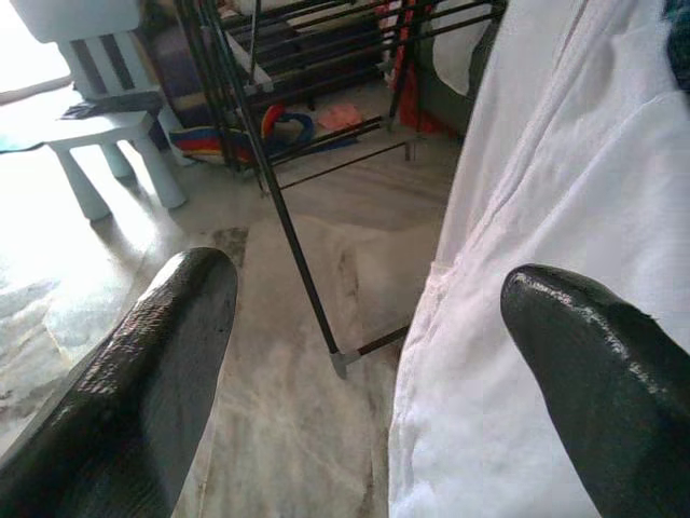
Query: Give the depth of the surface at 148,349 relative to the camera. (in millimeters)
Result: Roughly 63 mm from the viewpoint.
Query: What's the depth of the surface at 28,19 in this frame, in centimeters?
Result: Looks like 111.3 cm.
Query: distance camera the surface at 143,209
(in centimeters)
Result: Somewhere near 129.5 cm.
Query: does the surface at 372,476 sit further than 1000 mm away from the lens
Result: nope
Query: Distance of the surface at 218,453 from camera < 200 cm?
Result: yep
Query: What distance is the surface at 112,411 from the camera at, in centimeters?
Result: The camera is 5.6 cm from the surface at 112,411.
